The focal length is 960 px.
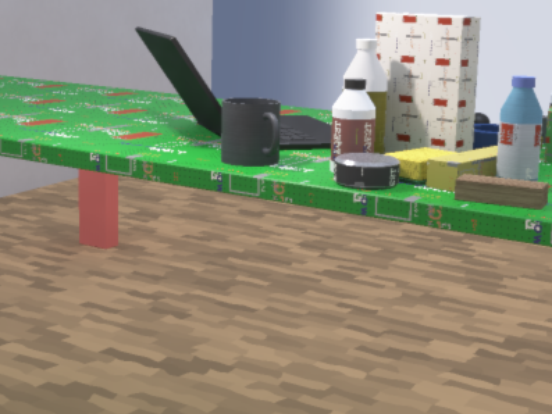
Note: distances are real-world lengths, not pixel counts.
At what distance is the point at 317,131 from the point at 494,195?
20.95 inches

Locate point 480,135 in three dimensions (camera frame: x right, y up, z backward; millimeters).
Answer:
(303, 106, -1411)

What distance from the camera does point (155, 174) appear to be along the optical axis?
137.7cm

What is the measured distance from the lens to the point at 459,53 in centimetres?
133.0

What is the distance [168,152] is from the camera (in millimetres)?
1451

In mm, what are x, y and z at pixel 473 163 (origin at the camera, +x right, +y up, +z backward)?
(255, 56, -1229)

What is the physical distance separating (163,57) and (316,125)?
0.29 meters

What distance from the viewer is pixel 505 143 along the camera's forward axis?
4.033ft

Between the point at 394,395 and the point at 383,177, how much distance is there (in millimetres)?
1542

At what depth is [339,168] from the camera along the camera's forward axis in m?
1.22

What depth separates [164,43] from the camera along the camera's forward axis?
1.48m

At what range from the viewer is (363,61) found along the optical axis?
1359mm

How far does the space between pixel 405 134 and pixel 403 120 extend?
0.02 metres

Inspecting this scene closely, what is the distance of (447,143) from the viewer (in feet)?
4.48
